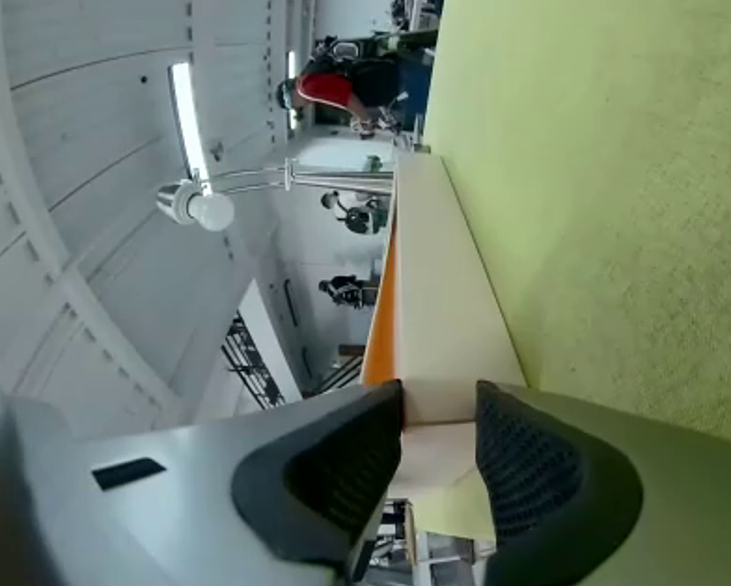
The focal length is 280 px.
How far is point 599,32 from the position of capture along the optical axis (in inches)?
1.90

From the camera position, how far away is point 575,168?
0.076 m

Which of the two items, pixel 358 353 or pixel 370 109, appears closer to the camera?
pixel 370 109

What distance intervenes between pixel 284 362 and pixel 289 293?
1.384 metres

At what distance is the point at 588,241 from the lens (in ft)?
0.239

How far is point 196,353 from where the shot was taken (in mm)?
3103

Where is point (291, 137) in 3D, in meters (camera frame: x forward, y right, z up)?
(5.146, -1.582, 2.996)

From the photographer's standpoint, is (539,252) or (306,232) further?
(306,232)

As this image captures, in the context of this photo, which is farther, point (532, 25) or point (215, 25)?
point (215, 25)

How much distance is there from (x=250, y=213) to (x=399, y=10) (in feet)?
11.386

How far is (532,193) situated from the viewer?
0.108 metres

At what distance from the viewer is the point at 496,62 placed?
140 mm

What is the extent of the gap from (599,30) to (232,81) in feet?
14.296

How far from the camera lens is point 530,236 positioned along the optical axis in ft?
0.369

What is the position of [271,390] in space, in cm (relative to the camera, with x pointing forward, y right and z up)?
(719.7, -241.1, -246.6)

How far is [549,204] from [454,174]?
187 millimetres

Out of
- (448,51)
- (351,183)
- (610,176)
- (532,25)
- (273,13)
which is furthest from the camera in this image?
(273,13)

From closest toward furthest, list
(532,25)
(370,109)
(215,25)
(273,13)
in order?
(532,25)
(370,109)
(215,25)
(273,13)

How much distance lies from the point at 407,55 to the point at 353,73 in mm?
331

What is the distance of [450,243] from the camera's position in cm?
18.8

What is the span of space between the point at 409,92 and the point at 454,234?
1.602m

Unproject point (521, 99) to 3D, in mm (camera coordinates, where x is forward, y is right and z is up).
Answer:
(112, 79, 103)

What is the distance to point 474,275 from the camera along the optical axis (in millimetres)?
164
